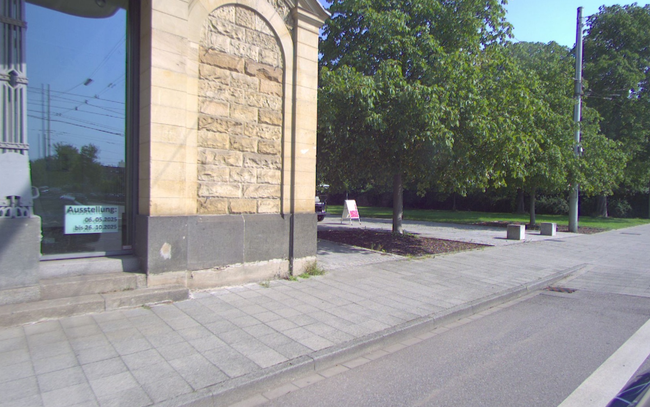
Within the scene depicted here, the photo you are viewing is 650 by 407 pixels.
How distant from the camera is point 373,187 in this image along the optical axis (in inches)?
1113

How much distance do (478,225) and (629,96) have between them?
15.1 meters

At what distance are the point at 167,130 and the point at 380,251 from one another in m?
5.91

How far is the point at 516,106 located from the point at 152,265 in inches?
369

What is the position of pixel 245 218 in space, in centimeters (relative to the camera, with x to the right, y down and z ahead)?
(-125, 23, 600)

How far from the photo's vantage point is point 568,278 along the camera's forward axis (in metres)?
8.01

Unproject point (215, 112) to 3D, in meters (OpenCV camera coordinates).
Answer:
(-1.63, -1.29, 5.71)

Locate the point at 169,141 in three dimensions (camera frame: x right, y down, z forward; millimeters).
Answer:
(-2088, -801, 5165)

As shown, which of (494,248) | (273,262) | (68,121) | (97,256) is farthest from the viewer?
(494,248)

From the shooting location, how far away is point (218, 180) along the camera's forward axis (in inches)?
228

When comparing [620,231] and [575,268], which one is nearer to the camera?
[575,268]

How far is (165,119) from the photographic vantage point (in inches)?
202

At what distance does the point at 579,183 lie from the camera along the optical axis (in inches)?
736

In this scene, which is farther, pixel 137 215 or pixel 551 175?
pixel 551 175

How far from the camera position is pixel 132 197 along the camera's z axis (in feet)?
18.1

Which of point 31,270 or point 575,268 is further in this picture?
point 575,268

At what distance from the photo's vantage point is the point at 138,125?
17.7 ft

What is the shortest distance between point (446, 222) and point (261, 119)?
17021mm

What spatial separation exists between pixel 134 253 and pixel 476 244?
32.9 feet

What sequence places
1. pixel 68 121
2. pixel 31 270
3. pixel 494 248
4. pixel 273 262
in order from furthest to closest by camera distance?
pixel 494 248 > pixel 68 121 > pixel 273 262 > pixel 31 270

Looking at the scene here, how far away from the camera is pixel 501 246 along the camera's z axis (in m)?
11.2

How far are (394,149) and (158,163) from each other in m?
6.06

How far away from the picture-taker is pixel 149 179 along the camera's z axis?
201 inches
